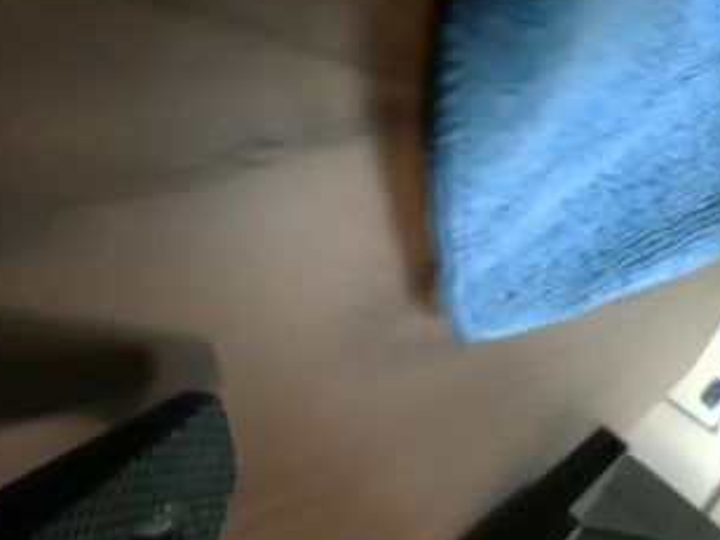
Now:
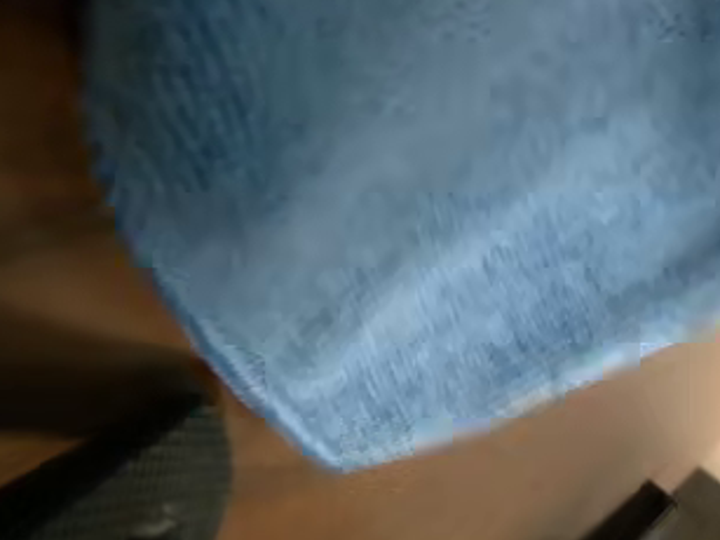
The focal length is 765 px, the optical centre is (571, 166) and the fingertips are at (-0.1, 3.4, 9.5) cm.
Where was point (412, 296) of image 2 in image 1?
[548, 202]
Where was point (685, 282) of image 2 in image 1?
out of view
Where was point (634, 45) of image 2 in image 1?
[717, 24]
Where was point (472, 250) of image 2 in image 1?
[589, 171]
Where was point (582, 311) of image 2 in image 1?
[649, 229]
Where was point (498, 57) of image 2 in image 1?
[635, 24]
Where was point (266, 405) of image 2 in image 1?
[450, 276]
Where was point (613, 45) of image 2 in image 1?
[704, 22]
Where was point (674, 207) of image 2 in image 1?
out of view
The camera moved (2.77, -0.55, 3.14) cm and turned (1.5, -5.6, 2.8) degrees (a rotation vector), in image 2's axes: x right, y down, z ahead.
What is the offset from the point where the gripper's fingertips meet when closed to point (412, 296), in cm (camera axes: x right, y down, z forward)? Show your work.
In image 1: (548, 202)
Lens distortion: small
With the camera's turn undone = (548, 202) rotated by (-1.5, 5.6, -2.8) degrees = (625, 221)
Shift in x = 625 - 412 = 213 px
Pixels from centre = 625 - 571 = 54 px
Depth = (focal length · move right - pixels from centre · move ahead) / shift = (765 · 2.77 - 54 · 3.14) / 213 = (2119.05 - 169.56) / 213 = 1949.49 / 213 = 9.2 cm
Right of the camera = (x - centre x) · depth / focal length = (412 - 571) · 9.2 / 765 = -1.9 cm
Down from the camera = (y - centre y) · depth / focal length = (296 - 166) · 9.2 / 765 = 1.6 cm
Offset = (right, down, depth) - fingertips = (-1.9, 1.6, 9.2) - (-0.1, 3.4, 9.5) = (-1.8, -1.8, -0.3) cm
Between the fingers? maybe
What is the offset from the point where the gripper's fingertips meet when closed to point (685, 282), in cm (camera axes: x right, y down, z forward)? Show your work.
In image 1: out of view, so can't triangulate
Depth ≈ 13.3 cm
Right of the camera = (x - centre x) · depth / focal length = (685 - 571) · 13.3 / 765 = 2.0 cm
Down from the camera = (y - centre y) · depth / focal length = (282 - 166) · 13.3 / 765 = 2.0 cm
Offset = (right, down, depth) - fingertips = (2.0, 2.0, 13.3) - (-0.1, 3.4, 9.5) = (2.1, -1.4, 3.8) cm
Between the fingers? no
